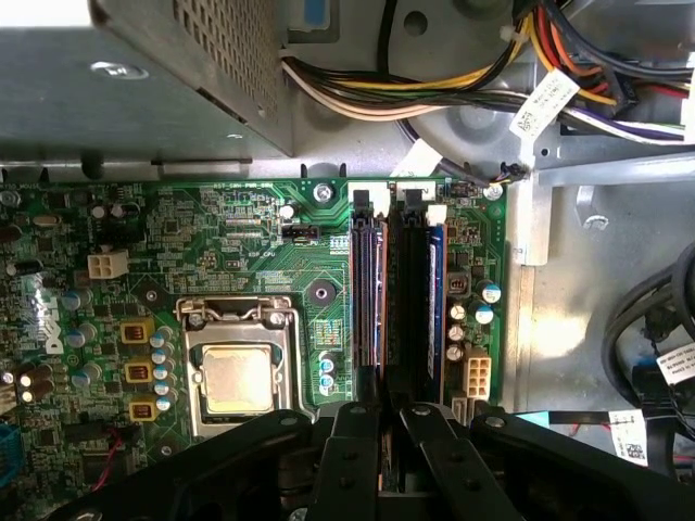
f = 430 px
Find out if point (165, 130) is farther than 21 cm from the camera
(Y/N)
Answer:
N
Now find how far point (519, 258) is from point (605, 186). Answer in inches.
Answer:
~2.1 in
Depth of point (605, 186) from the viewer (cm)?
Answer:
~19.9 cm
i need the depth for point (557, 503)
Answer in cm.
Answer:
~9.2 cm
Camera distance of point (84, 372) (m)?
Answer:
~0.190 m
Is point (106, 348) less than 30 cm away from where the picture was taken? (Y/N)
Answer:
Y
